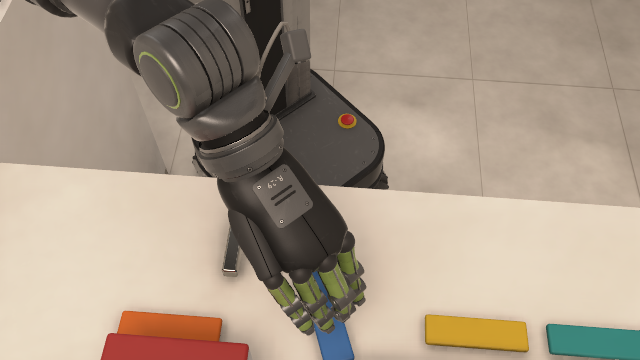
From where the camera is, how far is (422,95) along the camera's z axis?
1.859 meters

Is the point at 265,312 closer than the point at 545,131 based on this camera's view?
Yes

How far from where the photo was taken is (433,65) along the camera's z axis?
1.928m

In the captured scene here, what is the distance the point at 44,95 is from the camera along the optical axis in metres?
0.948

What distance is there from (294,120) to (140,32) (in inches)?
42.88

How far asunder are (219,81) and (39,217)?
0.361m

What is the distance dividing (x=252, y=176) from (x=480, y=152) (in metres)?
1.415

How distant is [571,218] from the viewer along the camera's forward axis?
64.8 centimetres

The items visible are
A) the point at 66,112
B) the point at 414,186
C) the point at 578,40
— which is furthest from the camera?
the point at 578,40

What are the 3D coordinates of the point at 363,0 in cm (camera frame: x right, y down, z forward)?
(15.6, -64.3, 209.0)

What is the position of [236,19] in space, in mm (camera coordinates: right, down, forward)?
(-57, -109, 396)

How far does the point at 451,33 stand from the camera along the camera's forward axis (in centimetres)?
200.8

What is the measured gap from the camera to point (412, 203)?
0.656 m

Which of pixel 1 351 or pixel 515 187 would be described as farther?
pixel 515 187

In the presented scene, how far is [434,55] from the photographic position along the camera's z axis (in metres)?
1.952

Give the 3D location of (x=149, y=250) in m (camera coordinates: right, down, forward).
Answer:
(-0.181, 0.075, 0.621)

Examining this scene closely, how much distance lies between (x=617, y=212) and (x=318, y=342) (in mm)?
366

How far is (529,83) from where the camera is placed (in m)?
1.891

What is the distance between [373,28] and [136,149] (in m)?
0.988

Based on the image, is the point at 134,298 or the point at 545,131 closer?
the point at 134,298

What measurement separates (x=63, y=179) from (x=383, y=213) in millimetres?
366

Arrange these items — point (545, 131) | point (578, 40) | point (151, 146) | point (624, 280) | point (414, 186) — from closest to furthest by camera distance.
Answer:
point (624, 280)
point (151, 146)
point (414, 186)
point (545, 131)
point (578, 40)

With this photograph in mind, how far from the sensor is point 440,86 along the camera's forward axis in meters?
1.880
